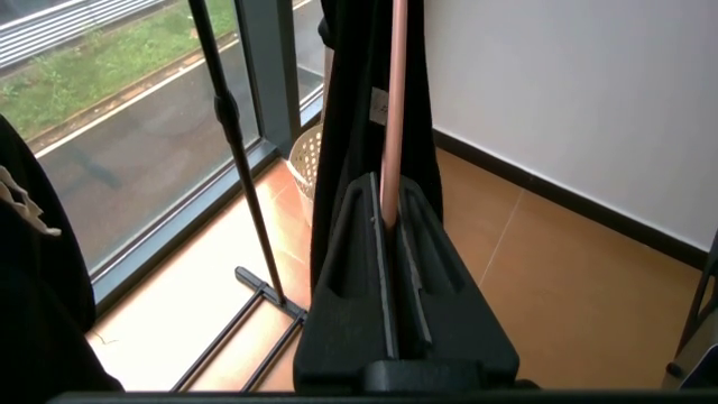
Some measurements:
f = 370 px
estimated 3D distance, the surface at (180, 301) to the surface at (255, 285)	0.26 meters
the surface at (265, 317) depth from viewpoint	1.20 meters
the surface at (255, 285) distance from viewpoint	1.24 meters
